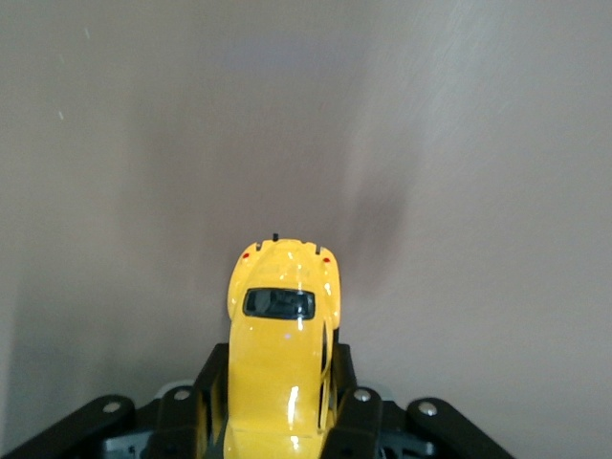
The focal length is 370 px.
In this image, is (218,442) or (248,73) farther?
(248,73)

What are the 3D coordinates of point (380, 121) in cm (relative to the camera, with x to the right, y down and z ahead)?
(3.5, -5.3, 18.1)

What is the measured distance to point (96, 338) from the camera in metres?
0.20

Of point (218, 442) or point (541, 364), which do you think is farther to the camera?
point (541, 364)

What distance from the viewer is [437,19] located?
0.17 metres

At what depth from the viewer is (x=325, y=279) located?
0.483 ft

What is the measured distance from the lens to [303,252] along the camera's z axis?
0.15 metres

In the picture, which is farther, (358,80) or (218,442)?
(358,80)

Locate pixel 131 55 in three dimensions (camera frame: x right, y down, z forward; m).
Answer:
(-0.088, -0.088, 0.183)

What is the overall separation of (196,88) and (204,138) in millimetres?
25

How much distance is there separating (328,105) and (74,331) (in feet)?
0.59

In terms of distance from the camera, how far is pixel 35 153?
0.625ft

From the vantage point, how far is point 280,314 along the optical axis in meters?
0.14

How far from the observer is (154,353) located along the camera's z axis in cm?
19.8

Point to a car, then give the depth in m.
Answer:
(279,349), 0.133 m

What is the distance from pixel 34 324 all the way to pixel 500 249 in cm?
24.9

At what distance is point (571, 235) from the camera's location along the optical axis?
0.18 meters

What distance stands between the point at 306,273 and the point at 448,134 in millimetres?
101
